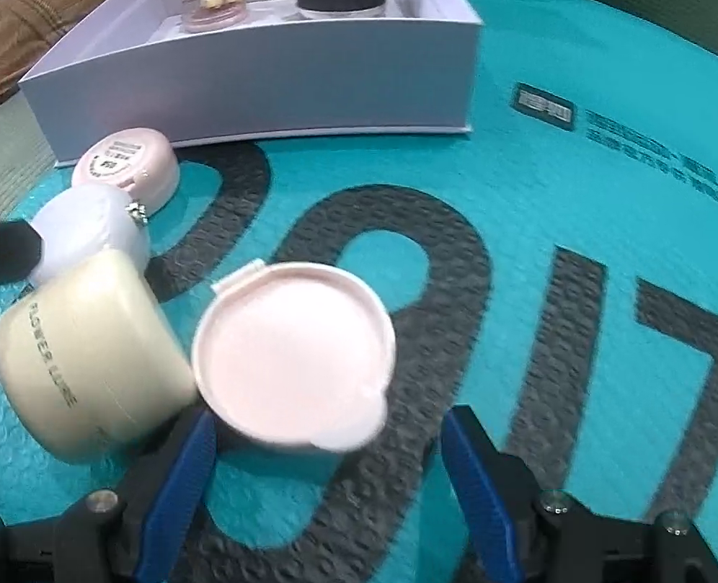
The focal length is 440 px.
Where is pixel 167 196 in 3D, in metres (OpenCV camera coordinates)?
(-0.083, -0.042, 0.177)

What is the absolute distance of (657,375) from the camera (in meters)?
0.139

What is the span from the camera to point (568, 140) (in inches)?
8.32

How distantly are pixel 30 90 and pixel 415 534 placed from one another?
0.248 meters

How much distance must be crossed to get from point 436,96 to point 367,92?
0.032 meters

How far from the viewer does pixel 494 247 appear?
0.170m

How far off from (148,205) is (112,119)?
0.193 ft

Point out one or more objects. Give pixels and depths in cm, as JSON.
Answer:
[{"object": "pink compact", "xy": [292, 357], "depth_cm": 12.3}]

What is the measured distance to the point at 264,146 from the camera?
20.0cm

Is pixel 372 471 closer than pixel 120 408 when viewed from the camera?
No

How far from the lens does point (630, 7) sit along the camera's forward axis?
1.225ft

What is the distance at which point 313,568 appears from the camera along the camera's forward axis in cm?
10.6

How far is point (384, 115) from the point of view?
0.639 feet

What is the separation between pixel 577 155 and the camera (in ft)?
0.672

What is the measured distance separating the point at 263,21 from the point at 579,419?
0.327 metres

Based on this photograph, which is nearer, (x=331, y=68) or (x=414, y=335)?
(x=414, y=335)

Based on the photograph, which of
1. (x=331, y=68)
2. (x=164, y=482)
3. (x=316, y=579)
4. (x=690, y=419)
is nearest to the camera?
(x=164, y=482)

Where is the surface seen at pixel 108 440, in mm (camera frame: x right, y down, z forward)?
(-65, 40, 99)
